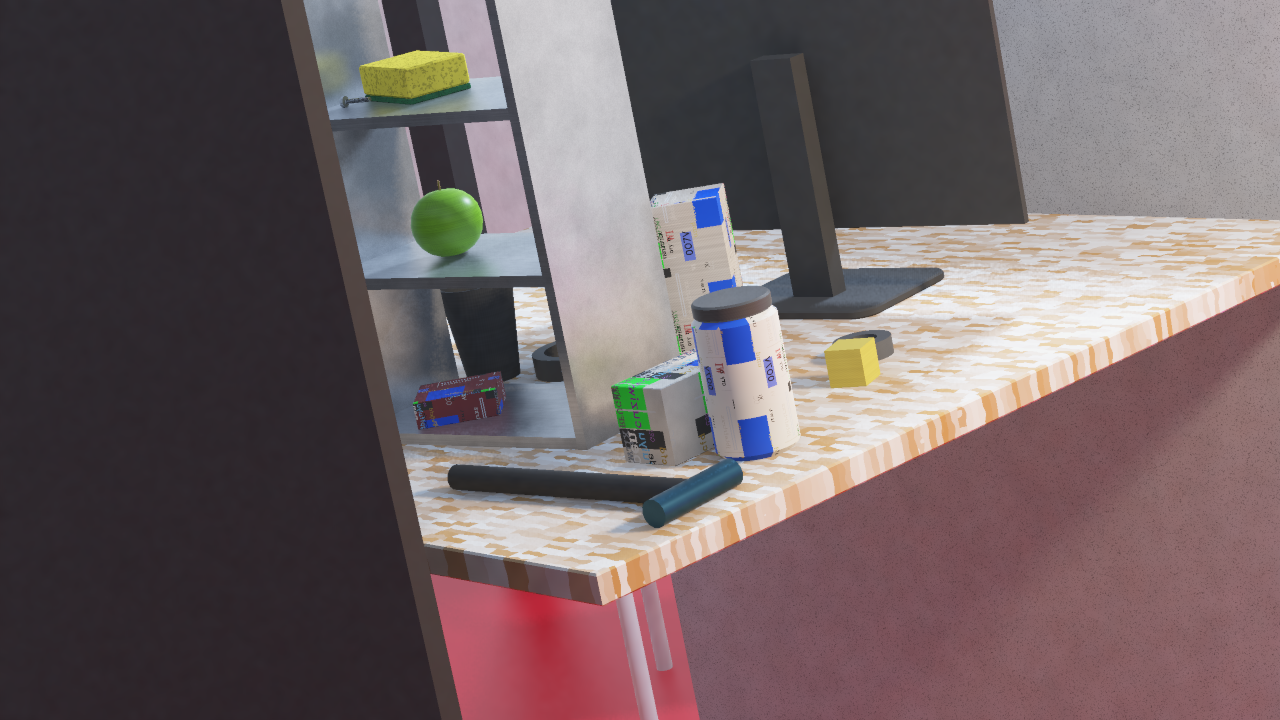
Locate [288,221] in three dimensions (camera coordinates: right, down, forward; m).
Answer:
(-0.278, -0.109, 2.327)

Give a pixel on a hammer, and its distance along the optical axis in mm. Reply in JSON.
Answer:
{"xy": [604, 486], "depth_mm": 2680}

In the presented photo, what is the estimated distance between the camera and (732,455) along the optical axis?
8.973ft

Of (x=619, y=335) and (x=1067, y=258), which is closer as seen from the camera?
(x=619, y=335)

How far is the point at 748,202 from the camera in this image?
10.907 ft

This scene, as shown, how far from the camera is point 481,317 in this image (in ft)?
10.45

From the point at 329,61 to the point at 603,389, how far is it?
0.46 metres

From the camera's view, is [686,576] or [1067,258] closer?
[1067,258]

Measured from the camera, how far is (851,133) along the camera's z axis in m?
3.20

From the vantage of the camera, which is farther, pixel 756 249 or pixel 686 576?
pixel 686 576

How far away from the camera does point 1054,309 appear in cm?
305.6

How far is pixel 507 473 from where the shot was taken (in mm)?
2766

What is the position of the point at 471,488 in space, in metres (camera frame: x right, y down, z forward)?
(-0.160, 0.122, 2.801)

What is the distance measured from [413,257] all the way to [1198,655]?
1.12 meters

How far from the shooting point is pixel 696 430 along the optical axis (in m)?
2.78

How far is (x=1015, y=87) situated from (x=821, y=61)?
0.37 m

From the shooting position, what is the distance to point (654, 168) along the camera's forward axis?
3397 millimetres

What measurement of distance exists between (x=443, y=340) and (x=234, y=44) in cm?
90.4

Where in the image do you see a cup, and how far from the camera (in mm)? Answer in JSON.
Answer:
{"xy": [484, 329], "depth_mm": 3190}
